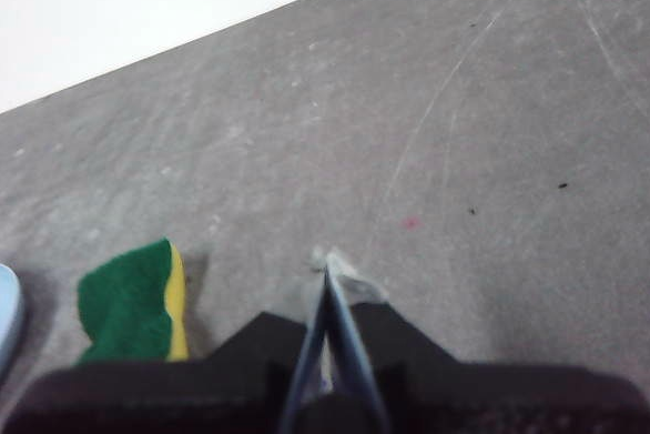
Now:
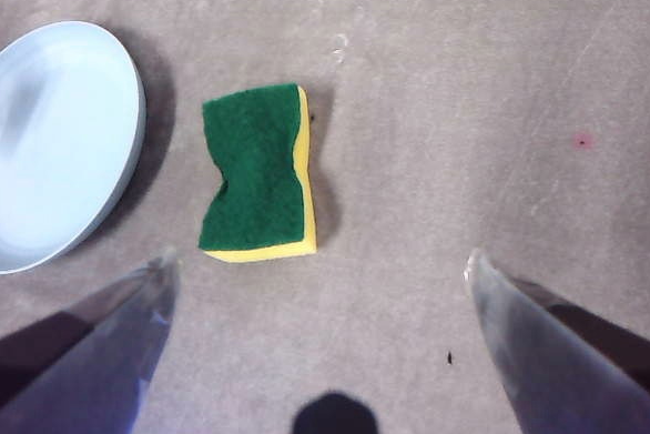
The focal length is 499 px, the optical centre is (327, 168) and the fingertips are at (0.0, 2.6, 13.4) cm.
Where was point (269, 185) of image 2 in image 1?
[136, 318]
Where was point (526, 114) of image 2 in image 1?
[365, 220]
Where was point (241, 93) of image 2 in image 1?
[115, 259]
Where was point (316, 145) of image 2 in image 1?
[192, 299]
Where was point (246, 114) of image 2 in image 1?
[119, 272]
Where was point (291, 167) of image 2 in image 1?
[160, 304]
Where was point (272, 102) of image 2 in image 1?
[144, 256]
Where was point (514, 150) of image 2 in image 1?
[361, 245]
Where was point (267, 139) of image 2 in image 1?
[138, 285]
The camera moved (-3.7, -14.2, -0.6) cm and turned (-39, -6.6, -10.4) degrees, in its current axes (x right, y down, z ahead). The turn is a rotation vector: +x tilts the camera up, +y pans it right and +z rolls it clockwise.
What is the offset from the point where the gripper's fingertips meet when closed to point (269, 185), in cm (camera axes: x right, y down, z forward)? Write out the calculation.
Same point in image 1: (136, 318)
Lens distortion: small
Corrected for the turn = (136, 318) rotated by (39, 6.6, 10.4) degrees = (201, -68)
Parallax in y = -68 - 185 = -253 px
Pixels from centre = -68 - 168 = -236 px
Depth = (focal length * move down - pixels from centre * move ahead) / parallax = (499 * (-14.2) - (-236) * (-0.6)) / (-253) = (-7085.8 - 141.6) / (-253) = -7227.4 / (-253) = 28.6 cm
Right of the camera = (x - centre x) * depth / focal length = (269 - 327) * 28.6 / 499 = -3.3 cm
Down from the camera = (y - centre y) * depth / focal length = (185 - 168) * 28.6 / 499 = 1.0 cm
From the fingertips = (right, down, depth) - fingertips = (-3.3, 1.0, 28.6) - (0.0, 2.6, 13.4) = (-3.3, -1.6, 15.2) cm
Between the fingers? no
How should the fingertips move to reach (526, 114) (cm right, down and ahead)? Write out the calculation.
Same point in image 1: (365, 220)
Lens distortion: small
Corrected for the turn = (365, 220) rotated by (39, 6.6, 10.4) degrees = (462, -143)
Parallax in y = -143 - 114 = -257 px
Pixels from centre = -143 - 168 = -311 px
Depth = (focal length * move down - pixels from centre * move ahead) / parallax = (499 * (-14.2) - (-311) * (-0.6)) / (-257) = (-7085.8 - 186.6) / (-257) = -7272.4 / (-257) = 28.3 cm
Right of the camera = (x - centre x) * depth / focal length = (526 - 327) * 28.3 / 499 = 11.3 cm
Down from the camera = (y - centre y) * depth / focal length = (114 - 168) * 28.3 / 499 = -3.1 cm
From the fingertips = (right, down, depth) - fingertips = (11.3, -3.1, 28.3) - (0.0, 2.6, 13.4) = (11.3, -5.7, 14.9) cm
Between the fingers? no
